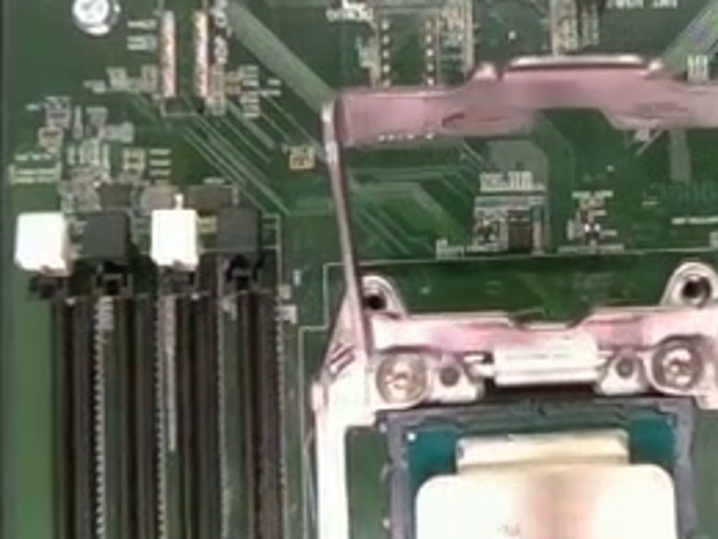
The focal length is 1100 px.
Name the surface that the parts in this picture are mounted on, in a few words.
A green circuit board
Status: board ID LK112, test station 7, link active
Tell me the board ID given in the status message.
The board ID is LK112.
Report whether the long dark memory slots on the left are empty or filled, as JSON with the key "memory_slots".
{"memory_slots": "empty"}
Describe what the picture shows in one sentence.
A close view of a green computer motherboard shows a silver-topped processor in a metal-framed socket at the lower right and a row of dark memory slots with white and black end clips on the left.
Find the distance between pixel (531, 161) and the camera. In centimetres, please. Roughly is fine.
19 centimetres from the camera.
